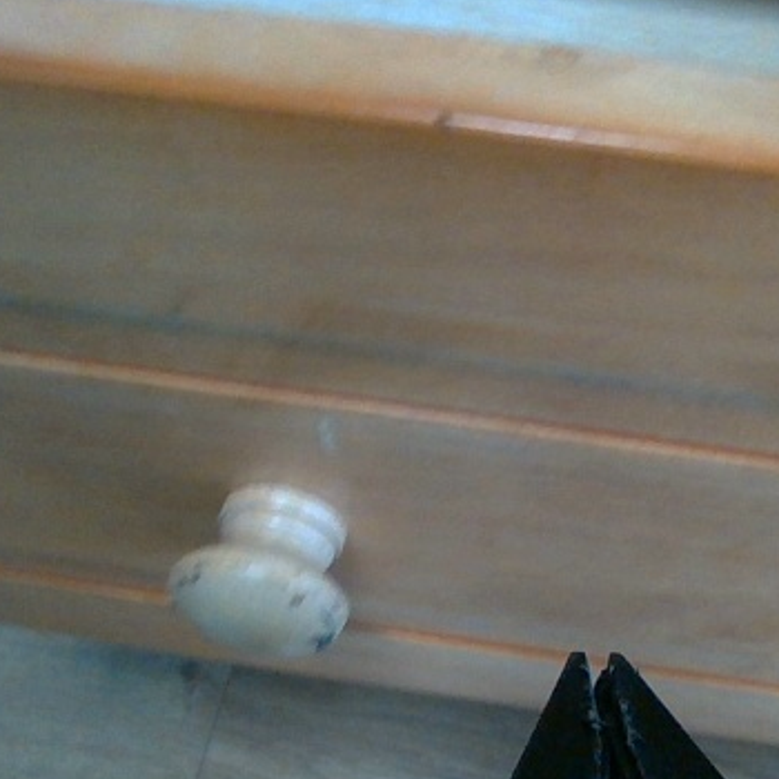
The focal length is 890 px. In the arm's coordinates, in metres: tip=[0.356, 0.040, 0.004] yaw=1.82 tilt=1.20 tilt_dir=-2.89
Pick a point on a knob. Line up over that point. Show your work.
Knob: pixel (263, 573)
Where the gripper would land: below the image
Error right in the image ≈ -0.040 m
Error up in the image ≈ 0.018 m
Image right, in the arm's axes = (cos(yaw), sin(yaw)) = (cos(1.82), sin(1.82)) = (-0.247, 0.969)
Image up, in the arm's axes = (-sin(yaw), cos(yaw)) = (-0.969, -0.247)
Move = error right × image right + error up × image up = -0.040 × (-0.247, 0.969) + 0.018 × (-0.969, -0.247) = (-0.008, -0.043) m
New position = tip + move = (0.356, 0.040) + (-0.008, -0.043) = (0.348, -0.003) m
Length of the move = √((-0.008)² + (-0.043)²) = 0.044 m
Lined up before moving (within 0.02 m)? 0.044 ≥ 0.02, so no
